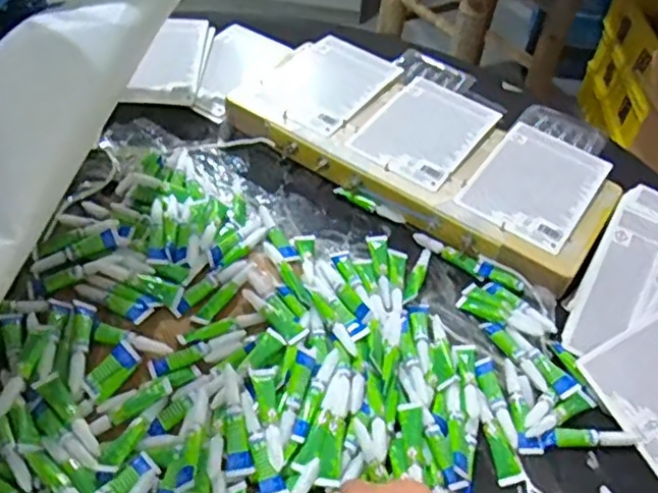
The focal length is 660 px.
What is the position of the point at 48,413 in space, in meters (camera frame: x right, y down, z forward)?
(-0.214, 0.127, 0.503)

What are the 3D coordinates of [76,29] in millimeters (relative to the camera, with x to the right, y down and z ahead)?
(-211, -182, 551)

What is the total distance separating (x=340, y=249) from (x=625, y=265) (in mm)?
274

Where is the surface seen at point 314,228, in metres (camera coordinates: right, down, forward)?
(-0.015, -0.018, 0.683)

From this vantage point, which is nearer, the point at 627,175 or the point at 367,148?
the point at 367,148

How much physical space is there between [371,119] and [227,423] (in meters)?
0.392

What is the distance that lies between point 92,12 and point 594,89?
206.6 cm

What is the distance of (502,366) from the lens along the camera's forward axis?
0.576 m

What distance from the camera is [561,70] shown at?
2.324 meters

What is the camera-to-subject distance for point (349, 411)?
515mm

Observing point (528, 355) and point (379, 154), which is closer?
point (528, 355)

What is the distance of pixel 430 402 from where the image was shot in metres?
0.535

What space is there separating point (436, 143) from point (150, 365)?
1.265 feet

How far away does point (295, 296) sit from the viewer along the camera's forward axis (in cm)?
59.0

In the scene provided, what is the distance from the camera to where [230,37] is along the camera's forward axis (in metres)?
0.873

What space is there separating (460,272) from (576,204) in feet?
0.469

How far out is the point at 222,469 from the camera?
1.574 feet

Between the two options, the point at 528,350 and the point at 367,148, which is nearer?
the point at 528,350

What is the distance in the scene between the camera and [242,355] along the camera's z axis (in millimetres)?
542

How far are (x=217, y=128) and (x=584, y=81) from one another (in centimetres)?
192.1

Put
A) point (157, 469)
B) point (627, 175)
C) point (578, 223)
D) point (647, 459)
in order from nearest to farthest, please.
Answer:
1. point (157, 469)
2. point (647, 459)
3. point (578, 223)
4. point (627, 175)

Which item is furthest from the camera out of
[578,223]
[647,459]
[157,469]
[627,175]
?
[627,175]

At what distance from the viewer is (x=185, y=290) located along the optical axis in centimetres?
58.8
